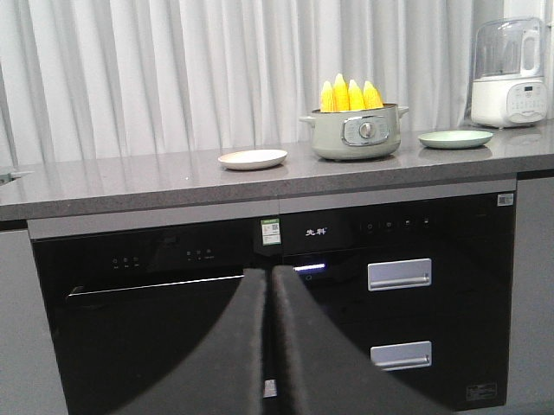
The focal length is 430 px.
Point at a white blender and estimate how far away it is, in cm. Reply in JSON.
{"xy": [508, 91], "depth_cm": 141.6}
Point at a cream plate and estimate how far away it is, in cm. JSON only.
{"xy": [459, 138], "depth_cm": 124.2}
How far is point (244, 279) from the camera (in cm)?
10.7
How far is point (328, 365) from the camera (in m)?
0.072
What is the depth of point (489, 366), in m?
1.173
